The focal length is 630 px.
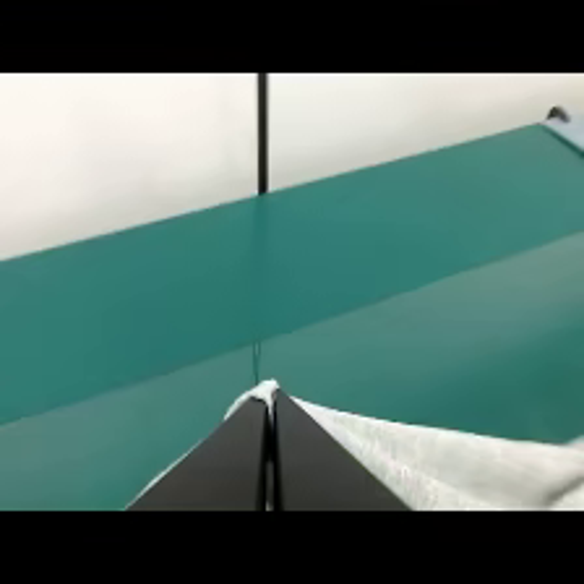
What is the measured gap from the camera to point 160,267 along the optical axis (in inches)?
37.99

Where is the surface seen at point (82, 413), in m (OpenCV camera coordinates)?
(-0.236, 0.138, 0.777)

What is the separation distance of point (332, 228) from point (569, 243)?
39.0 cm

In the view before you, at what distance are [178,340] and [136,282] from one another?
0.135 meters

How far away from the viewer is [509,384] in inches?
32.48

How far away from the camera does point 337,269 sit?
3.190ft

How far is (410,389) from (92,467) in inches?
15.99

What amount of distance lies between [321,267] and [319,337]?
0.144 m

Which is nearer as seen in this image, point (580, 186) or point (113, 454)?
point (113, 454)

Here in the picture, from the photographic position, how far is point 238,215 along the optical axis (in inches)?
41.74

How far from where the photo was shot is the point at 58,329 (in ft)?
2.858

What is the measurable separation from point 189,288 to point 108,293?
0.388 ft

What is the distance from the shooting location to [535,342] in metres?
0.877

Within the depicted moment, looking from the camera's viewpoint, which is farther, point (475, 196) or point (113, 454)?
point (475, 196)

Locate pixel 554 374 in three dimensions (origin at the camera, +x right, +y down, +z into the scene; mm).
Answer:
(377, 96, 837)

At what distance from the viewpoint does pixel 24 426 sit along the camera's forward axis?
763 mm

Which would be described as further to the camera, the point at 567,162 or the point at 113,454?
the point at 567,162

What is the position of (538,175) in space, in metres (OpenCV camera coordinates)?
(0.496, -0.235, 1.165)

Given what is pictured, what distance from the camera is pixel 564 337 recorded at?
88.3cm

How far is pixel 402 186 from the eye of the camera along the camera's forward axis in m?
1.130
